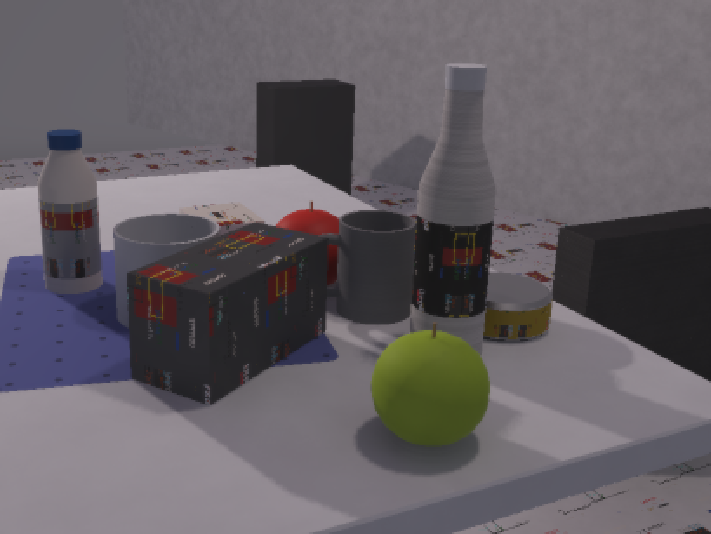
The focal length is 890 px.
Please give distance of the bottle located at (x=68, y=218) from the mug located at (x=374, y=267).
Around 28.1 cm, point to point.
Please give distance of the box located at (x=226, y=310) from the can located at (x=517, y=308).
Around 25.4 cm, point to point.
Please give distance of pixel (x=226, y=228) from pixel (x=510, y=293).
Around 32.8 cm, point to point.
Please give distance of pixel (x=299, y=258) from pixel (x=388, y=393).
Around 17.1 cm, point to point.
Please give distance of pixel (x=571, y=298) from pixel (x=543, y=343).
Around 133.3 cm, point to point.
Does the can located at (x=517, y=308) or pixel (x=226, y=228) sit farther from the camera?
Pixel (x=226, y=228), it's more distant.
